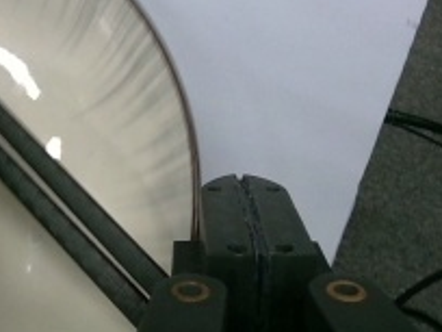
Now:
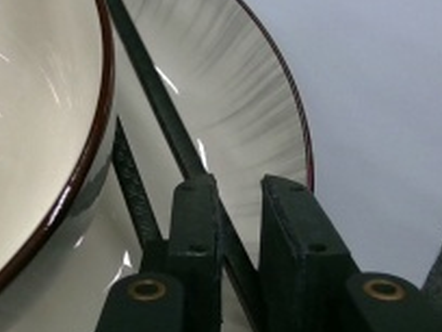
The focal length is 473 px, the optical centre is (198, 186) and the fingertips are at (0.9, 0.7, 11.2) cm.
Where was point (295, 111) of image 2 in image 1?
[171, 83]
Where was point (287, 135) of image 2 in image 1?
[167, 113]
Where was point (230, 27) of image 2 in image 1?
out of view
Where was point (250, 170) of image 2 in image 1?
[134, 157]
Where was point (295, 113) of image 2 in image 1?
[172, 86]
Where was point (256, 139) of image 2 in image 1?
[135, 123]
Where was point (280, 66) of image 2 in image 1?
[150, 33]
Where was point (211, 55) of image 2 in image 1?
[75, 28]
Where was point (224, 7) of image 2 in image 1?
out of view
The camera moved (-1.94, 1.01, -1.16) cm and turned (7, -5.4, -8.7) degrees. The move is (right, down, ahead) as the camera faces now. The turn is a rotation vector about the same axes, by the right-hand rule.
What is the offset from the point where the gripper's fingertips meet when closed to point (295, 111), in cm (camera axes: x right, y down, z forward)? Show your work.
Match in image 1: (171, 83)
Lens distortion: small
With the camera's turn undone = (171, 83) rotated by (-7, 5.4, 8.7) degrees = (227, 143)
Shift in x = 227 - 295 = -68 px
Pixels from centre = 227 - 198 = 29 px
Depth = (focal length * move right - pixels from centre * move ahead) / shift = (473 * (-1.94) - 29 * (-1.16)) / (-68) = (-917.62 - (-33.64)) / (-68) = -883.98 / (-68) = 13.0 cm
Right of the camera = (x - centre x) * depth / focal length = (295 - 198) * 13.0 / 473 = 2.7 cm
Down from the camera = (y - centre y) * depth / focal length = (111 - 186) * 13.0 / 473 = -2.1 cm
From the fingertips = (right, down, depth) - fingertips = (2.7, -2.1, 13.0) - (0.9, 0.7, 11.2) = (1.8, -2.8, 1.8) cm
Between the fingers? no
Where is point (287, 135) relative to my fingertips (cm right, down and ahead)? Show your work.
Match in image 1: (167, 113)
Lens distortion: small
With the camera's turn undone = (167, 113) rotated by (-7, 5.4, 8.7) degrees = (219, 171)
Shift in x = 219 - 287 = -68 px
Pixels from centre = 219 - 198 = 21 px
Depth = (focal length * move right - pixels from centre * move ahead) / shift = (473 * (-1.94) - 21 * (-1.16)) / (-68) = (-917.62 - (-24.36)) / (-68) = -893.26 / (-68) = 13.1 cm
Right of the camera = (x - centre x) * depth / focal length = (287 - 198) * 13.1 / 473 = 2.5 cm
Down from the camera = (y - centre y) * depth / focal length = (135 - 186) * 13.1 / 473 = -1.4 cm
From the fingertips = (right, down, depth) - fingertips = (2.5, -1.4, 13.1) - (0.9, 0.7, 11.2) = (1.6, -2.1, 1.9) cm
Between the fingers? no
